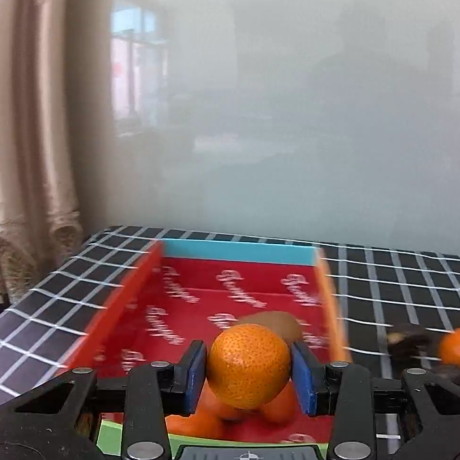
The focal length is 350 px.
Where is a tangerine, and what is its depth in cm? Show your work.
Pixel: (248, 358)
Opposite edges: (248, 324), (248, 409)
Apparent size = 409 - 324 = 85 px
Real size ≈ 3.4 cm
Depth = focal length * real size / apparent size = 350 * 3.4 / 85 = 14.0 cm
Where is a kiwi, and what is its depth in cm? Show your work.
Pixel: (285, 322)
Opposite edges: (251, 314), (301, 334)
Apparent size = sqrt((301 - 251)^2 + (334 - 314)^2) = 54 px
Real size ≈ 4.1 cm
Depth = focal length * real size / apparent size = 350 * 4.1 / 54 = 26.6 cm
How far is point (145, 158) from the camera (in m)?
0.566
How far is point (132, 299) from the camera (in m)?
0.294
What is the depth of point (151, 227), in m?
0.615
